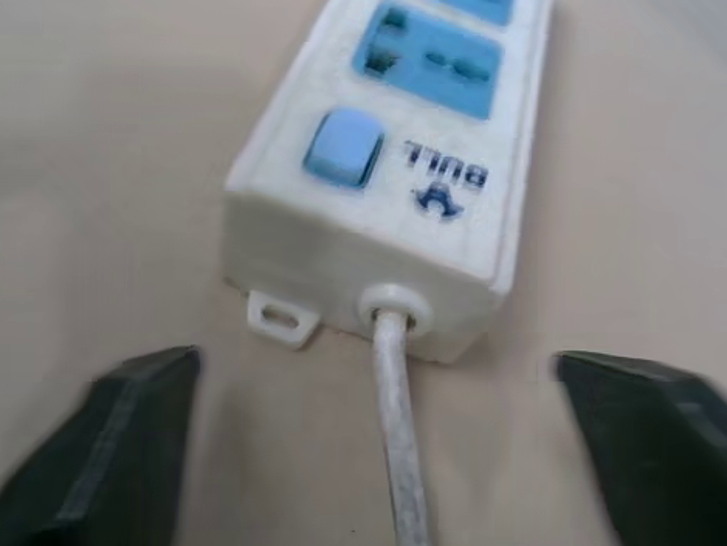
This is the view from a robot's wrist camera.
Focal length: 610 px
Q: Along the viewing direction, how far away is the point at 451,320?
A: 123 mm.
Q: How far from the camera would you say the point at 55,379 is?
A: 111 mm.
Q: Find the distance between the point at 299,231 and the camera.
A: 115 mm.
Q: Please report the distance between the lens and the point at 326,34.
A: 141 mm.
